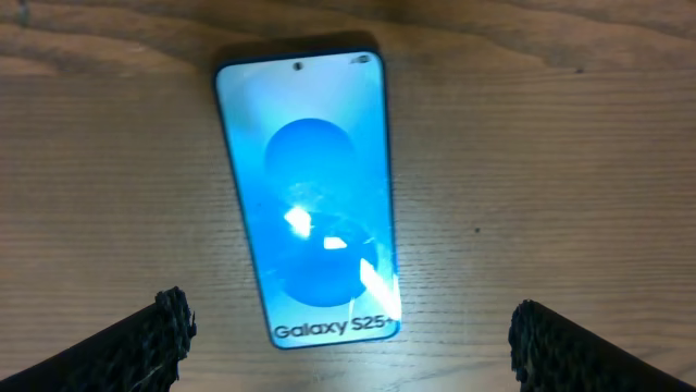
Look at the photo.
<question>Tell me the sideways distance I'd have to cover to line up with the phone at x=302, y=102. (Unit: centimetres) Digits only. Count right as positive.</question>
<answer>-2.0</answer>
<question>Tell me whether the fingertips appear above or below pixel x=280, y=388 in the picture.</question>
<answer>above</answer>
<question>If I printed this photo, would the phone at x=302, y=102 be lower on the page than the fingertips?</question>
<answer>no</answer>
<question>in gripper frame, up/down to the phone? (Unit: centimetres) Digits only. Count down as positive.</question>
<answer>-4.1</answer>
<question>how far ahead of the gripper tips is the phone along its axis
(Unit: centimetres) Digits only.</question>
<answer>8.7</answer>
